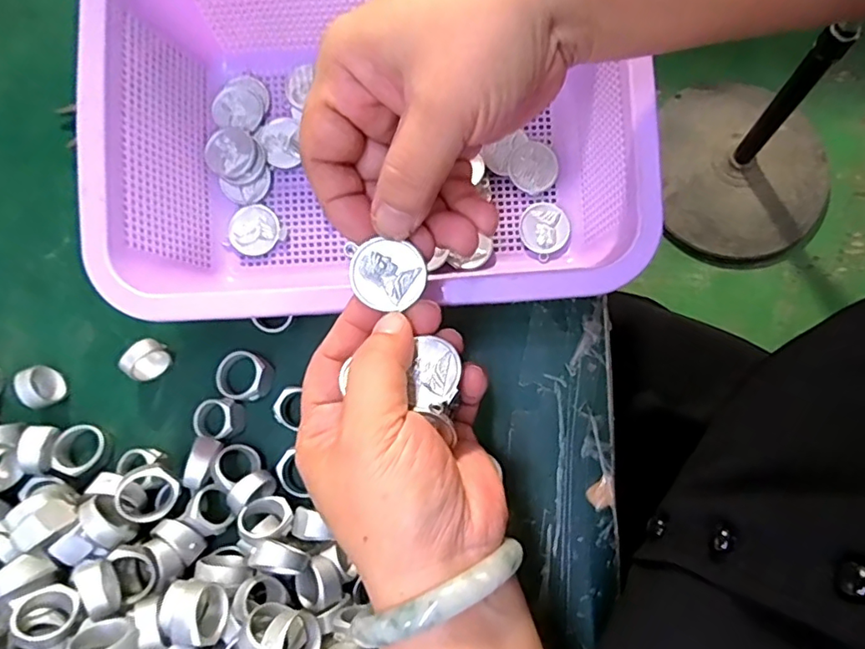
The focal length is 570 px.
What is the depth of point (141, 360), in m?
0.306
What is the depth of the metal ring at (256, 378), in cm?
31.7
